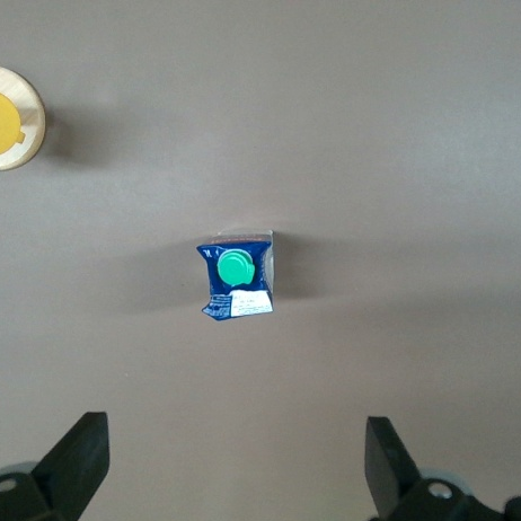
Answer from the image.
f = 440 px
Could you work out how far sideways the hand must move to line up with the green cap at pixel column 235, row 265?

Left: 1.7 cm.

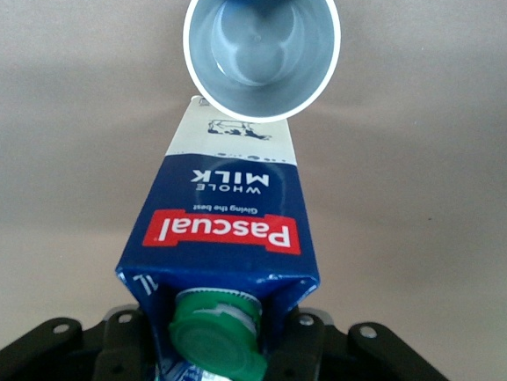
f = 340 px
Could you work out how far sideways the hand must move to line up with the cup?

Right: 2.4 cm.

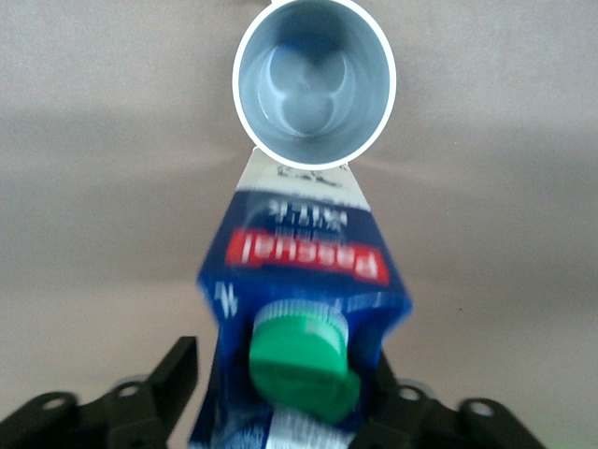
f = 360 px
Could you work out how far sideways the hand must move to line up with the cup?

Right: 1.9 cm.

